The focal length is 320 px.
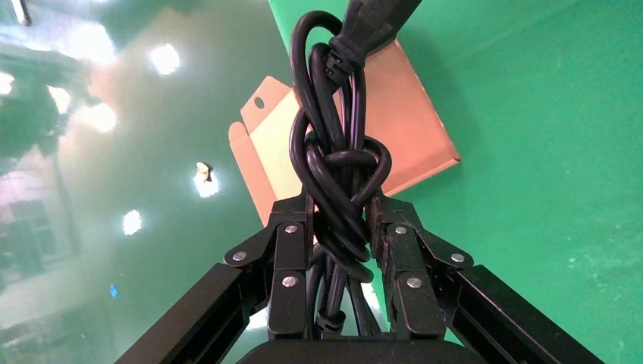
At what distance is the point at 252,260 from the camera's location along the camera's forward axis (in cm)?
10.6

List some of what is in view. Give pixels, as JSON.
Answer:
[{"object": "knot", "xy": [341, 189]}]
